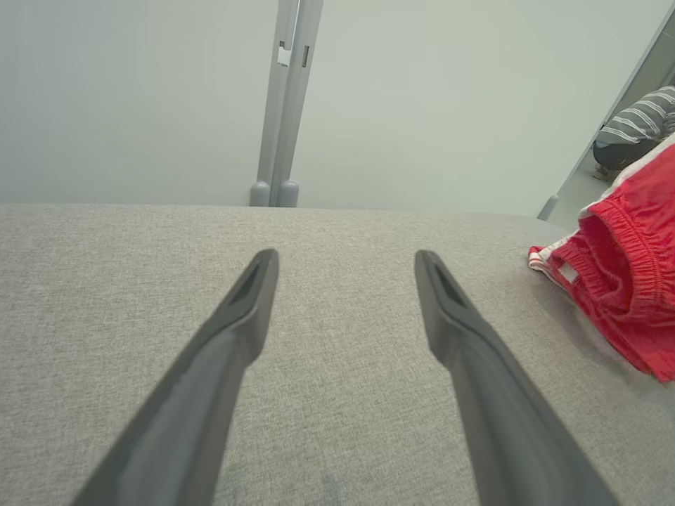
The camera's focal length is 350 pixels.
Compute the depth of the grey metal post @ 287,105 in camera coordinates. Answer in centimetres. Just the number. 58.1
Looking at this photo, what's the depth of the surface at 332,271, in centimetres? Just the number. 28.7
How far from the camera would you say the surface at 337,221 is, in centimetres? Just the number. 35.9
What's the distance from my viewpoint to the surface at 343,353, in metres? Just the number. 0.222
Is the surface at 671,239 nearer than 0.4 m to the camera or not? yep
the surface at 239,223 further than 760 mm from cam nope
